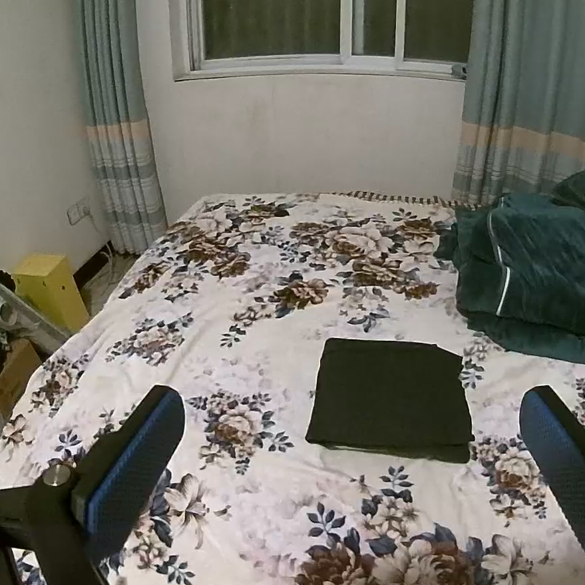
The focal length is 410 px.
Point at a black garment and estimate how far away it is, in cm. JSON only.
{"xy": [385, 394], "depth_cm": 80.1}
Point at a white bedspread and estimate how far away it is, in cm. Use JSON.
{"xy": [278, 557], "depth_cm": 52.7}
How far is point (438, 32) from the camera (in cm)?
163.9
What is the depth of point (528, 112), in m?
1.556
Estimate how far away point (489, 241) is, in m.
1.078
